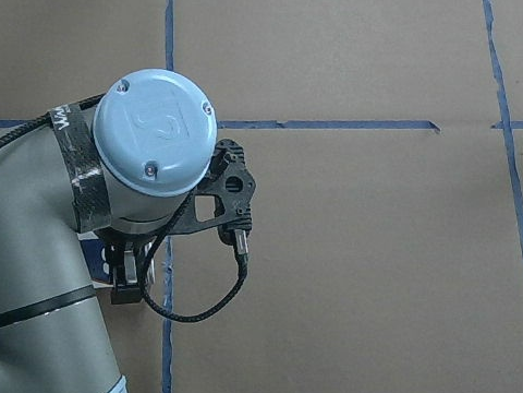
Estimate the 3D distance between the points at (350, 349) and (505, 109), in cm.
35.1
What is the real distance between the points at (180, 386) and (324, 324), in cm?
16.7
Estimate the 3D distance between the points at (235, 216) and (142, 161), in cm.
18.6
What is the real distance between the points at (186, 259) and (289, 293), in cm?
11.7
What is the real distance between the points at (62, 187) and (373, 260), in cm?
47.5
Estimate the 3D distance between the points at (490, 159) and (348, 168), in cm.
16.8
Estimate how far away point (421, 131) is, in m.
0.894
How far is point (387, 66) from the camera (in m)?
0.929
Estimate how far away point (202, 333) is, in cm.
81.3
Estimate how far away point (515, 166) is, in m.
0.884
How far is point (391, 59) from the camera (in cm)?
93.2
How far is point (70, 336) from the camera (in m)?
0.451
